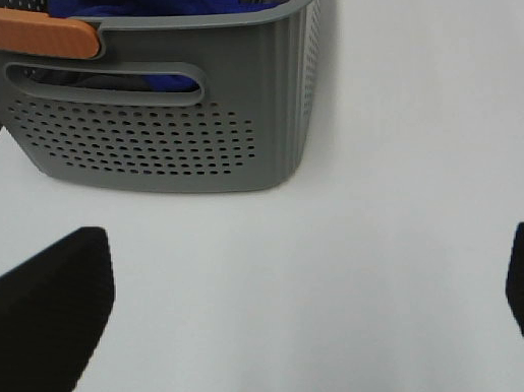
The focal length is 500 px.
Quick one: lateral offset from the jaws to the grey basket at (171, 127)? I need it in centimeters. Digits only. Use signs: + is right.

-9.2

